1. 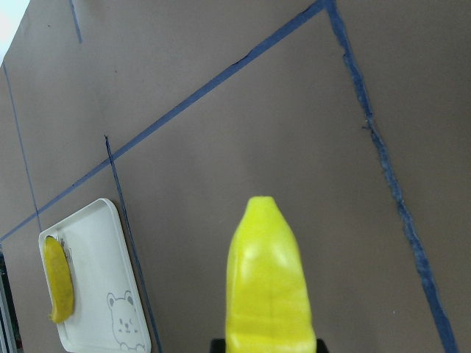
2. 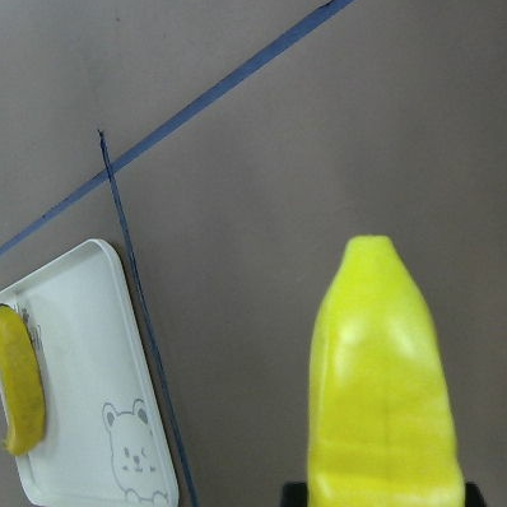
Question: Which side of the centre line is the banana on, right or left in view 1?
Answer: left

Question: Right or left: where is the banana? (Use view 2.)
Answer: left

